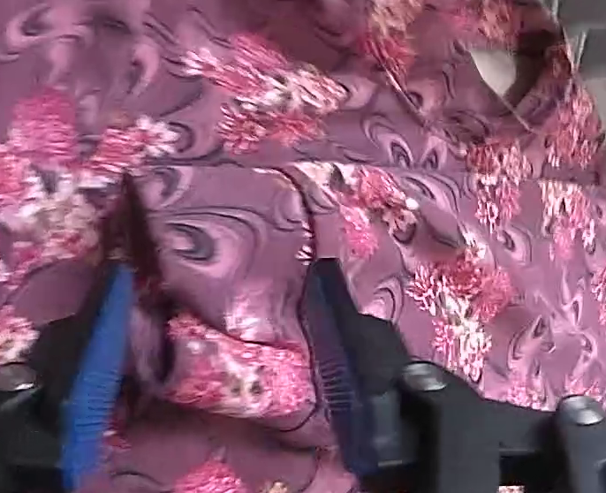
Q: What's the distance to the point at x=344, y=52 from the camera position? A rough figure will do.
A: ~0.24 m
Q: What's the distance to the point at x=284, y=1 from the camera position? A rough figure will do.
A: ~0.23 m
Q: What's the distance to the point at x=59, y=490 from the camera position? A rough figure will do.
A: ~0.07 m
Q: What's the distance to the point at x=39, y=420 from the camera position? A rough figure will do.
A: ~0.07 m
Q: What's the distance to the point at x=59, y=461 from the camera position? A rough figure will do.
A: ~0.07 m
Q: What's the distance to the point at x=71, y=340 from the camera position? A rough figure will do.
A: ~0.09 m
